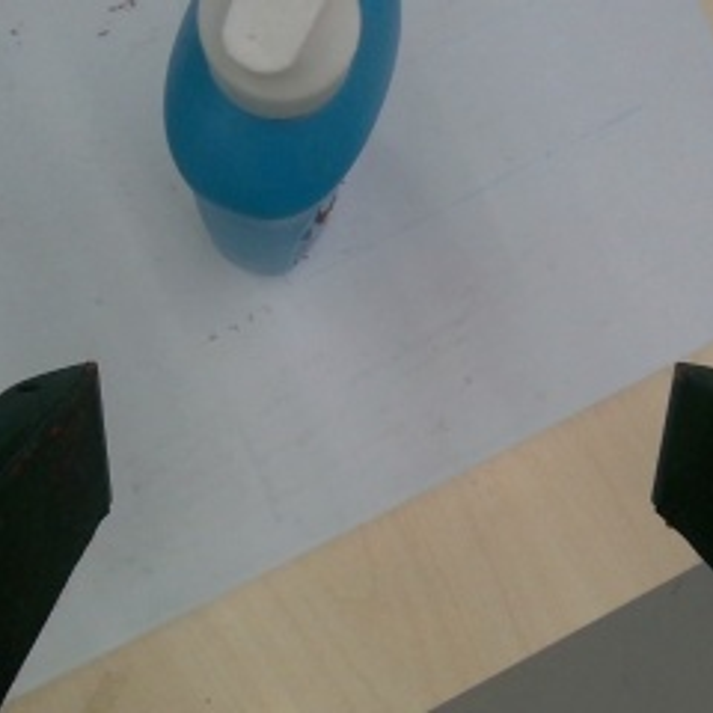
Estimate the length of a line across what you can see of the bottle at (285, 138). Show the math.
True span ~ 4.9 cm
Endpoints: (167, 138), (366, 138)
Apparent span = 366 - 167 = 199 px
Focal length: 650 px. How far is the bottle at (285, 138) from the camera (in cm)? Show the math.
Depth = focal length * true span / apparent span = 650 * 4.9 / 199 = 16.0 cm
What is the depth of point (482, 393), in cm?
32.8
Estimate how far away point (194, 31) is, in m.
0.142
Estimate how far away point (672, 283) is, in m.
0.333
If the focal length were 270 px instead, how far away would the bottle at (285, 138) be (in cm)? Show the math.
Depth = focal length * true span / apparent span = 270 * 4.9 / 199 = 6.6 cm
